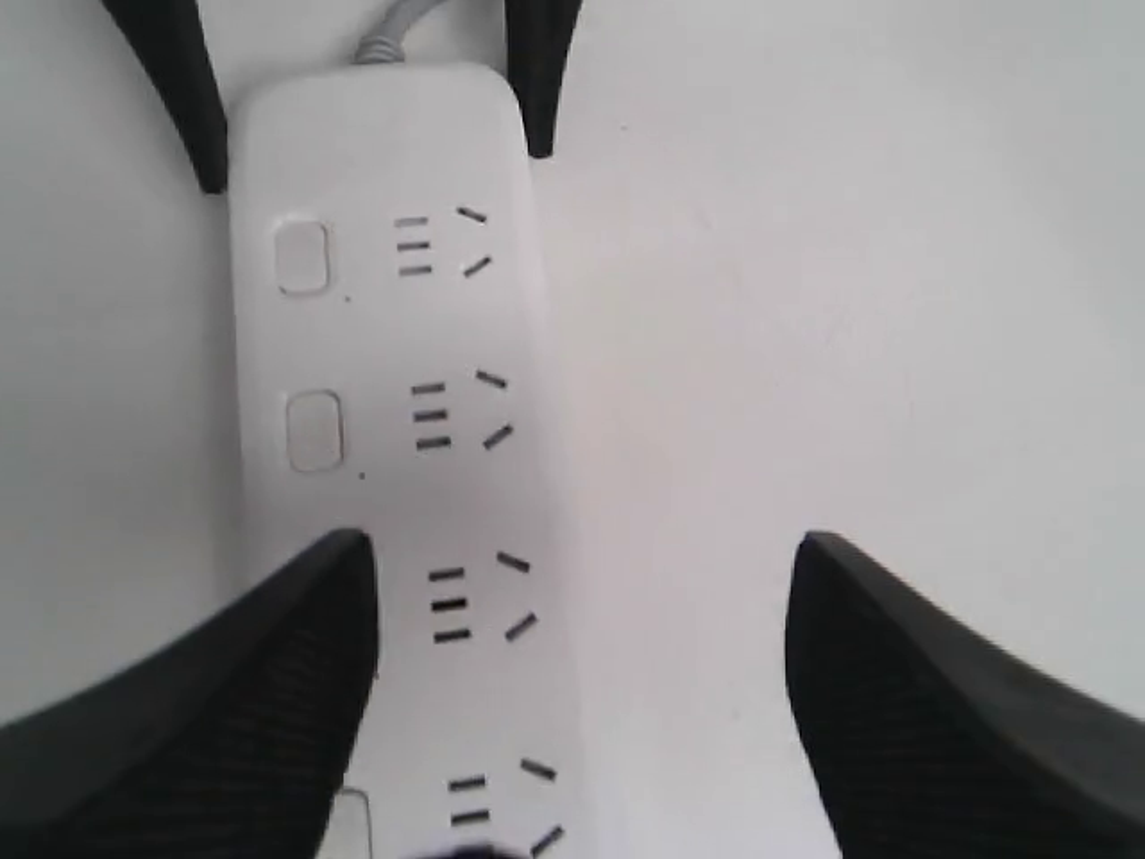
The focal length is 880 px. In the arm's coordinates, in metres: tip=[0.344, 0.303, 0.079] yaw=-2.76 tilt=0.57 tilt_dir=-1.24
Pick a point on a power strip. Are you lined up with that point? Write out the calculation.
Power strip: at (396, 407)
Going straight down, the gripper lands at: (560, 622)
Error right in the image ≈ -0.037 m
Error up in the image ≈ 0.046 m
Image right, in the arm's axes = (cos(yaw), sin(yaw)) = (cos(-2.76), sin(-2.76)) = (-0.928, -0.372)
Image up, in the arm's axes = (-sin(yaw), cos(yaw)) = (0.372, -0.928)
Move = error right * image right + error up * image up = -0.037 * (-0.928, -0.372) + 0.046 * (0.372, -0.928) = (0.051, -0.029) m
New position = tip + move = (0.344, 0.303) + (0.051, -0.029) = (0.395, 0.274) m
Distance to move = sqrt(0.051^2 + (-0.029)^2) = 0.059 m
Lined up (within 0.02 m)? 0.059 >= 0.02, so no
